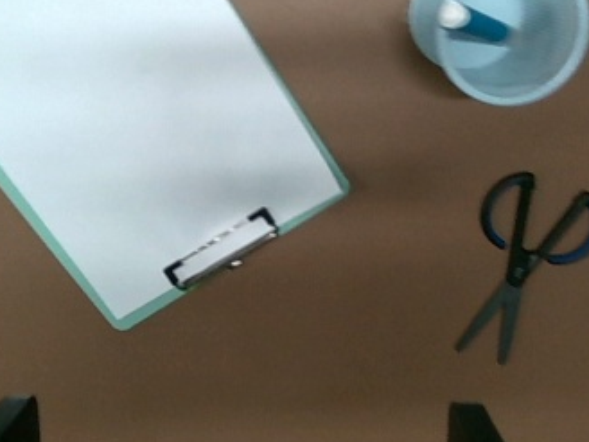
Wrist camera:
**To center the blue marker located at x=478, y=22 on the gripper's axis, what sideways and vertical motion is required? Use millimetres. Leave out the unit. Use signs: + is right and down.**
[124, -116]

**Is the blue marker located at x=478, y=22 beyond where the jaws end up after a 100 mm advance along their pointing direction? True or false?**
True

